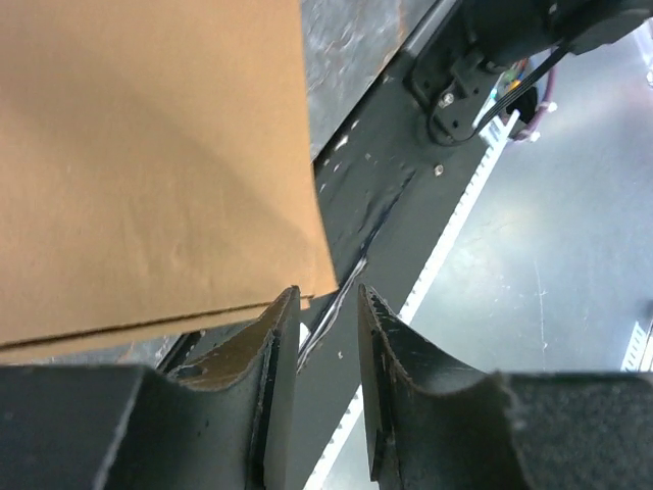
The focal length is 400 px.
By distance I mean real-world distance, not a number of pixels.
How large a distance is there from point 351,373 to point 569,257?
0.988 ft

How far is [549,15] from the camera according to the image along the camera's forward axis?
0.859 ft

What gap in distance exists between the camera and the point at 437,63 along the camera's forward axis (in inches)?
12.13

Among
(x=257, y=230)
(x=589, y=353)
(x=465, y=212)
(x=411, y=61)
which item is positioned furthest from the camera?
(x=589, y=353)

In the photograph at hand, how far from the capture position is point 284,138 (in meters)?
0.236

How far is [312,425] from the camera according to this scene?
0.835 feet

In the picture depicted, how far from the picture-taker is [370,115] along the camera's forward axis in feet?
0.925

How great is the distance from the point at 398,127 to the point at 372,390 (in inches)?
9.51

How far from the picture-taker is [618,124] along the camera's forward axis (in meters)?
0.500

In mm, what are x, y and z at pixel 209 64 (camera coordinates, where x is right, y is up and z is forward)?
(-63, 93, 204)

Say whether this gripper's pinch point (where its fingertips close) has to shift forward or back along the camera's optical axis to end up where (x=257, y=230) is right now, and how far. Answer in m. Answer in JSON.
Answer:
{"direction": "forward", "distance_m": 0.072}

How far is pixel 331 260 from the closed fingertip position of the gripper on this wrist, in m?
0.113

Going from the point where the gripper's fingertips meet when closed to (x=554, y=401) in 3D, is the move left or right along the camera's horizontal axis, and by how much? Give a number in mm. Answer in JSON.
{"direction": "right", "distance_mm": 20}

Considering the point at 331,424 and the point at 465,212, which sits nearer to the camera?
the point at 331,424

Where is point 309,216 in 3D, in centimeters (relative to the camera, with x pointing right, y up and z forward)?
(-1.4, 1.8, 24.8)

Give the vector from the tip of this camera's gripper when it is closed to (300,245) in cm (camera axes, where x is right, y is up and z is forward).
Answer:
(-1.7, 1.9, 9.3)

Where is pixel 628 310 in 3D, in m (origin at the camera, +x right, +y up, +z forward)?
(0.381, -0.083, 0.508)

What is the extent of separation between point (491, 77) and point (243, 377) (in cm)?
34.9

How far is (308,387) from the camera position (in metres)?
0.253

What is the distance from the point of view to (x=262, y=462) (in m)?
0.073

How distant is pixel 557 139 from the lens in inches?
16.48

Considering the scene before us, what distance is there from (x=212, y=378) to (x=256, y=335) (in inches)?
1.10

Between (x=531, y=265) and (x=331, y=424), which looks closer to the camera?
(x=331, y=424)

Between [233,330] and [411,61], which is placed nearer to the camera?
[233,330]

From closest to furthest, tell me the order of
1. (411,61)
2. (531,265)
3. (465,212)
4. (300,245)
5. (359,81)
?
(300,245) → (359,81) → (411,61) → (465,212) → (531,265)

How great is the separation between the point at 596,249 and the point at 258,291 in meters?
0.426

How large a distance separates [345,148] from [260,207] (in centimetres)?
8.1
